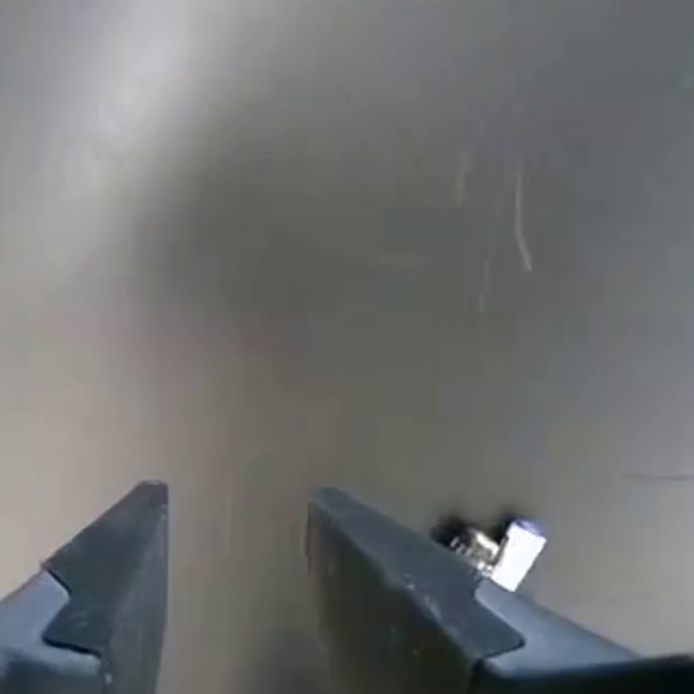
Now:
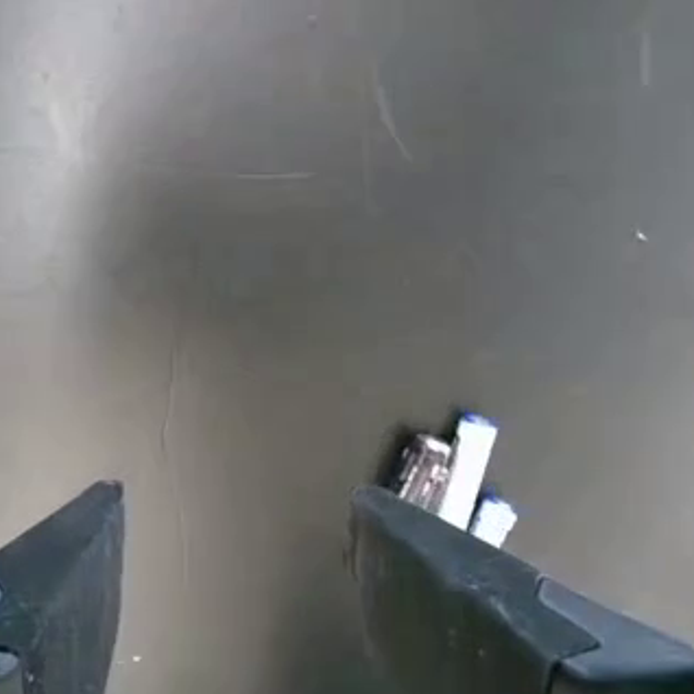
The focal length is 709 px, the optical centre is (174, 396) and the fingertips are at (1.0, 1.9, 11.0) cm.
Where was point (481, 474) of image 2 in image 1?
[521, 577]
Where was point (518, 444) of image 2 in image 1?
[561, 556]
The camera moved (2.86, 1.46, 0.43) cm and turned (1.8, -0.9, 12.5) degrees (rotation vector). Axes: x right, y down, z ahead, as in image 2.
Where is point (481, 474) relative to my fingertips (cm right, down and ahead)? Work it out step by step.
Match in image 1: (521, 577)
Lens distortion: small
Without the rotation = (521, 577) rotated by (-1.8, 0.9, -12.5) degrees = (571, 520)
Parallax in x = 571 - 481 = 90 px
Pixels from centre = 571 - 174 = 397 px
Depth = (focal length * move right - pixels from centre * move ahead) / parallax = (709 * 2.86 - 397 * 0.43) / 90 = (2027.74 - 170.71) / 90 = 1857.03 / 90 = 20.6 cm
Right of the camera = (x - centre x) * depth / focal length = (481 - 174) * 20.6 / 709 = 8.9 cm
Down from the camera = (y - centre y) * depth / focal length = (474 - 396) * 20.6 / 709 = 2.3 cm
From the fingertips = (right, down, depth) - fingertips = (8.9, 2.3, 20.6) - (1.0, 1.9, 11.0) = (7.9, 0.4, 9.6) cm
Between the fingers? no
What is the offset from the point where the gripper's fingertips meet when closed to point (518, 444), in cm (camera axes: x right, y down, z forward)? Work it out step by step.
Match in image 1: (561, 556)
Lens distortion: small
Without the rotation = (561, 556) rotated by (-1.8, 0.9, -12.5) degrees = (606, 491)
Parallax in x = 606 - 518 = 88 px
Pixels from centre = 606 - 174 = 432 px
Depth = (focal length * move right - pixels from centre * move ahead) / parallax = (709 * 2.86 - 432 * 0.43) / 88 = (2027.74 - 185.76) / 88 = 1841.98 / 88 = 20.9 cm
Right of the camera = (x - centre x) * depth / focal length = (518 - 174) * 20.9 / 709 = 10.1 cm
Down from the camera = (y - centre y) * depth / focal length = (444 - 396) * 20.9 / 709 = 1.4 cm
From the fingertips = (right, down, depth) - fingertips = (10.1, 1.4, 20.9) - (1.0, 1.9, 11.0) = (9.1, -0.5, 9.9) cm
Between the fingers? no
